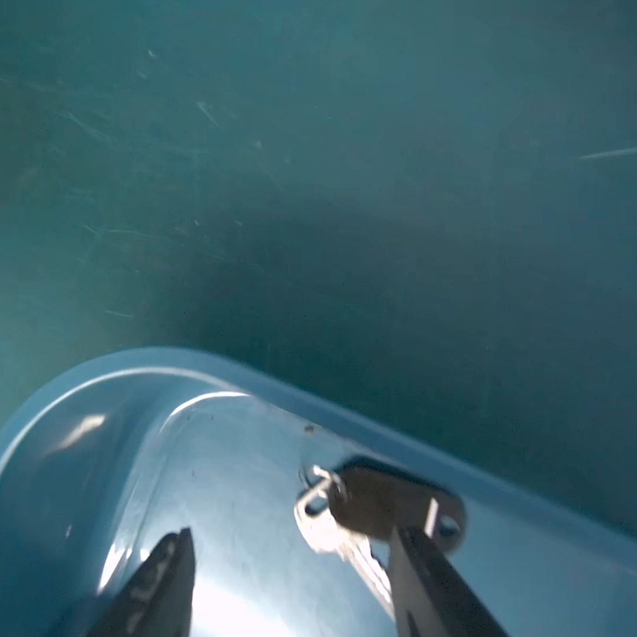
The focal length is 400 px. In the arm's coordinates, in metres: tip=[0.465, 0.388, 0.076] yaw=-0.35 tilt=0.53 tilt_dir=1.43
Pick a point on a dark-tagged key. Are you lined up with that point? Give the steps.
Dark-tagged key: at (386, 499)
Going straight down, the gripper lands at: (313, 494)
Gap right in the image ≈ 0.027 m
Gap up in the image ≈ 0.000 m
Image right, in the arm's axes = (cos(yaw), sin(yaw)) = (cos(-0.35), sin(-0.35)) = (0.939, -0.343)
Image up, in the arm's axes = (-sin(yaw), cos(yaw)) = (0.343, 0.939)
Move = gap right · image right + gap up · image up = 0.027 · (0.939, -0.343) + 0.000 · (0.343, 0.939) = (0.025, -0.009) m
New position = tip + move = (0.465, 0.388) + (0.025, -0.009) = (0.490, 0.379) m
Distance to move = √(0.025² + (-0.009)²) = 0.027 m
Lined up (within 0.02 m)? 0.027 ≥ 0.02, so no
